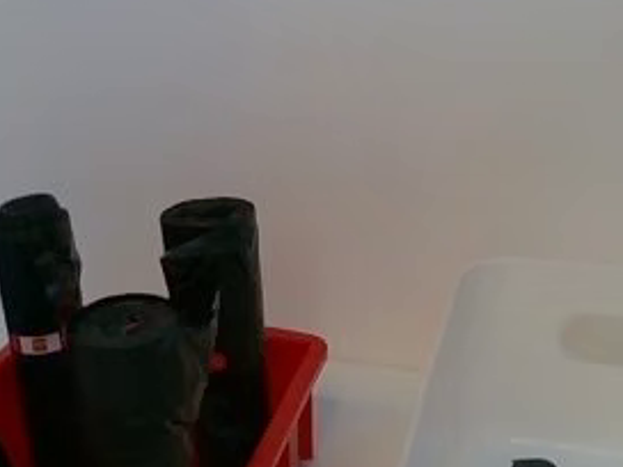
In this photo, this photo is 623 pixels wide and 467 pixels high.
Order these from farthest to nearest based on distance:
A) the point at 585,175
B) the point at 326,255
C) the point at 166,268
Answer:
1. the point at 326,255
2. the point at 585,175
3. the point at 166,268

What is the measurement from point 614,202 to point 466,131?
9.8cm

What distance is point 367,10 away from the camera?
531mm

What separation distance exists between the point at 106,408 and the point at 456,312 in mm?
202

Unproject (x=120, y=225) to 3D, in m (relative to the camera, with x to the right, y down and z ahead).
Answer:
(-0.138, -0.006, 0.649)

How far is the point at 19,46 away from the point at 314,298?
26.5 centimetres

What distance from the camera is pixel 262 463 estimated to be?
421 millimetres

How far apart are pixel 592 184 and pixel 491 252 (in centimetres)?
7.7

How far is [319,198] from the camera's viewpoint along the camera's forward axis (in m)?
0.594

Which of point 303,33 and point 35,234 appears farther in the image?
point 303,33

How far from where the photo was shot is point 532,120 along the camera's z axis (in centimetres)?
53.0

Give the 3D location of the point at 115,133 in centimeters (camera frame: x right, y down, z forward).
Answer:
(-13.4, -6.9, 61.7)

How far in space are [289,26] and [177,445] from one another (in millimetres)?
291

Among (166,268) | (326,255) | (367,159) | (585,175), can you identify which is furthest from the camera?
(326,255)

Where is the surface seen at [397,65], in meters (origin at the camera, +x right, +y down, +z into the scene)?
(0.051, -0.101, 0.540)

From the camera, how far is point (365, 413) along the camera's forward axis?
578 mm

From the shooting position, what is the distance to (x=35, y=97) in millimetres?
622

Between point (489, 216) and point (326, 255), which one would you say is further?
point (326, 255)

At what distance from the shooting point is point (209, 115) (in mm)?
591

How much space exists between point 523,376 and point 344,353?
0.154 metres

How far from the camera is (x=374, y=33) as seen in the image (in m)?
0.536

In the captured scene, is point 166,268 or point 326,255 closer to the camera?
point 166,268

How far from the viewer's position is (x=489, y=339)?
1.679 feet
